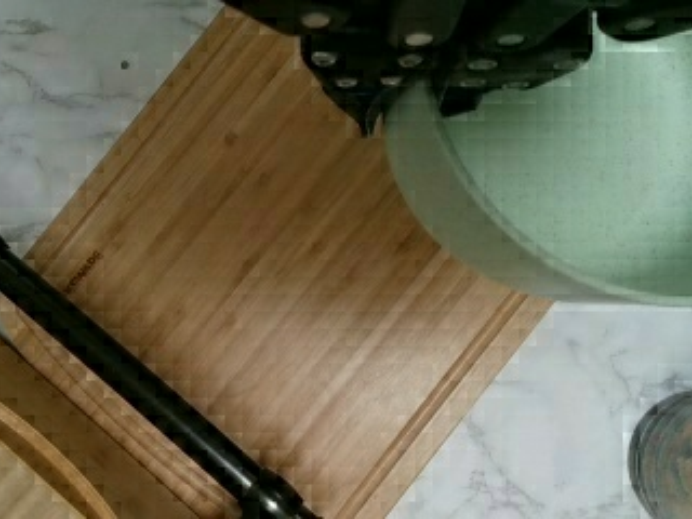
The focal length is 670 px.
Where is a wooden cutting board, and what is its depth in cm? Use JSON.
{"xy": [258, 269], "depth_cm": 45.6}
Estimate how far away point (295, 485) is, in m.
0.435
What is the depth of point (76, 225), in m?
0.472
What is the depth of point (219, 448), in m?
0.374
